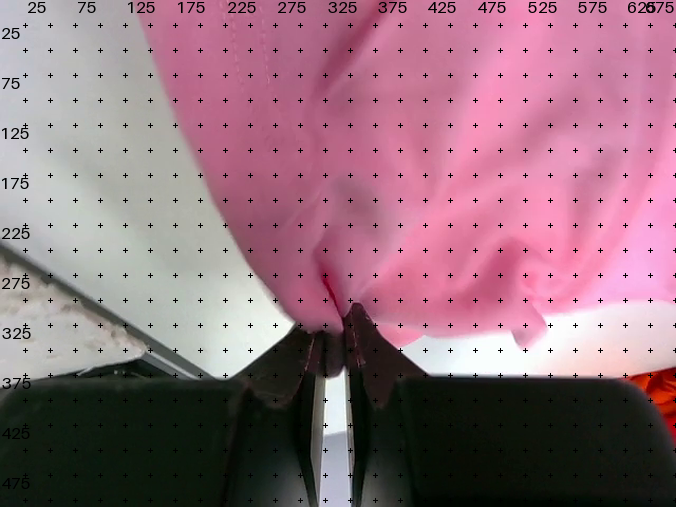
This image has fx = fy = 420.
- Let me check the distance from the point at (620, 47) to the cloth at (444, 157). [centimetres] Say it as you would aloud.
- Five centimetres.
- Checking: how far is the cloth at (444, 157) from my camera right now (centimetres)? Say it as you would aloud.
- Twelve centimetres.
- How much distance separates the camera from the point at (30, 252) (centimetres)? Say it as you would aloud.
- Fourteen centimetres.
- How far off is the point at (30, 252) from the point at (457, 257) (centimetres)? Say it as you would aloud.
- Fifteen centimetres.
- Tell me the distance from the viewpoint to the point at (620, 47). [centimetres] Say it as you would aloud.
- Ten centimetres.
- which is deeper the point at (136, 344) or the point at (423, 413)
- The point at (136, 344).
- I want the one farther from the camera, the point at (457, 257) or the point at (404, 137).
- The point at (457, 257).
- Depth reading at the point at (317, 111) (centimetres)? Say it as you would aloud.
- Eleven centimetres.
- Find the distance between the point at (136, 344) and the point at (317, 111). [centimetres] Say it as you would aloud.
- Sixteen centimetres.
